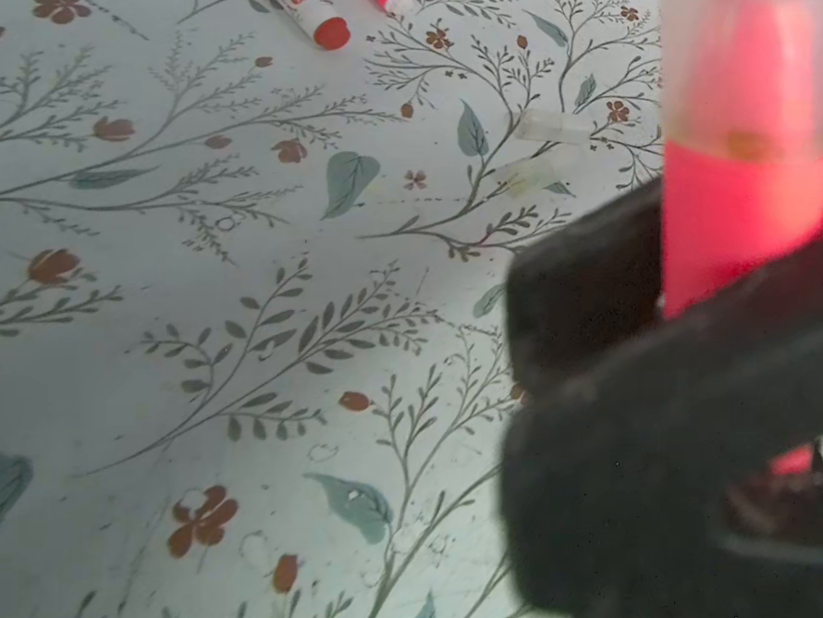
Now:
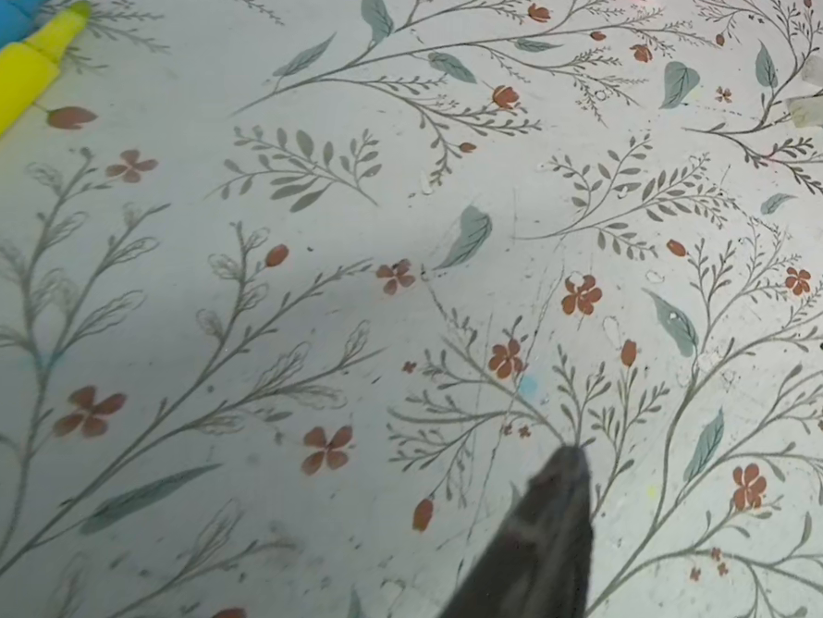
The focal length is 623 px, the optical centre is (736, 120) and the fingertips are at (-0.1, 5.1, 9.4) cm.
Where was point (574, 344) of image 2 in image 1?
[192, 596]
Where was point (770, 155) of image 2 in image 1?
[483, 241]
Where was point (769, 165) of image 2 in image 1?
[482, 252]
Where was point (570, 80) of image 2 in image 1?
[172, 214]
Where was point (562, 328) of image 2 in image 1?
[170, 581]
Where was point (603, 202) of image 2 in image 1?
[235, 373]
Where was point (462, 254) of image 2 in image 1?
out of view
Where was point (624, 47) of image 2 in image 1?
[262, 149]
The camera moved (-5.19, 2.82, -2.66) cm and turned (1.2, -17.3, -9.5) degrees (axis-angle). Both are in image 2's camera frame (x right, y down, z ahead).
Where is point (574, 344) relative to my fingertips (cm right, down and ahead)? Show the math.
In image 1: (192, 596)
Lens distortion: small
With the camera's turn undone = (192, 596) rotated by (-1.2, 17.3, 9.5) degrees = (401, 457)
Disparity in x = 401 − 574 = -173 px
Pixels from centre = 401 − 736 = -335 px
Depth = (focal length × move right − pixels from centre × move ahead) / disparity = (623 × (-5.19) − (-335) × (-2.66)) / (-173) = (-3233.37 − 891.1) / (-173) = -4124.47 / (-173) = 23.8 cm
Right of the camera ≈ -6.1 cm
Down from the camera ≈ 8.0 cm
Offset = (right, down, depth) − fingertips = (-6.1, 8.0, 23.8) − (-0.1, 5.1, 9.4) = (-6.0, 2.9, 14.4) cm
Between the fingers? no
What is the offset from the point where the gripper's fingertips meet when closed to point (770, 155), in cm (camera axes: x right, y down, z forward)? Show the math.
In image 1: (483, 241)
Lens distortion: small
With the camera's turn undone = (483, 241) rotated by (-1.2, 17.3, 9.5) degrees = (666, 220)
Disparity in x = 666 − 770 = -104 px
Pixels from centre = 666 − 736 = -70 px
Depth = (focal length × move right − pixels from centre × move ahead) / disparity = (623 × (-5.19) − (-70) × (-2.66)) / (-104) = (-3233.37 − 186.2) / (-104) = -3419.57 / (-104) = 32.9 cm
Right of the camera = (x − centre x) × depth / focal length = (770 − 736) × 32.9 / 623 = 1.8 cm
Down from the camera = (y − centre y) × depth / focal length = (155 − 120) × 32.9 / 623 = 1.8 cm
Offset = (right, down, depth) − fingertips = (1.8, 1.8, 32.9) − (-0.1, 5.1, 9.4) = (1.9, -3.3, 23.5) cm
Between the fingers? no
